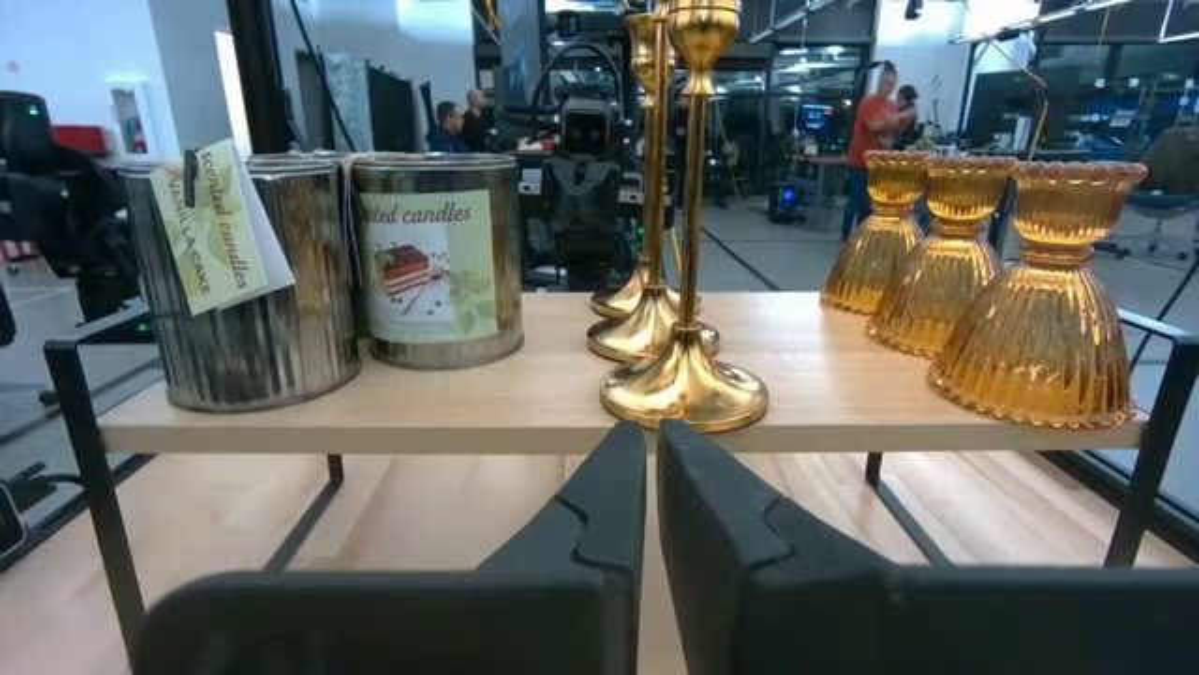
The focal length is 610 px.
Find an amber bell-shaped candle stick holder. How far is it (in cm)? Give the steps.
Pixel: (1031, 366)
Edges: (1030, 422), (1042, 164)
Span in pixels = √((1042 − 1030)² + (422 − 164)²) = 258 px
True span ≈ 9.7 cm
Depth = focal length × true span / span in pixels = 610 × 9.7 / 258 = 22.9 cm
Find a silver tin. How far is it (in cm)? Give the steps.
Pixel: (456, 180)
Edges: (434, 154), (441, 368)
Span in pixels = √((441 − 434)² + (368 − 154)²) = 214 px
True span ≈ 9.4 cm
Depth = focal length × true span / span in pixels = 610 × 9.4 / 214 = 26.8 cm
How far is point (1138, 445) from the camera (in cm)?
23.0
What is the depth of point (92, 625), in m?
0.327
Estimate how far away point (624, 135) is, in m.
0.589
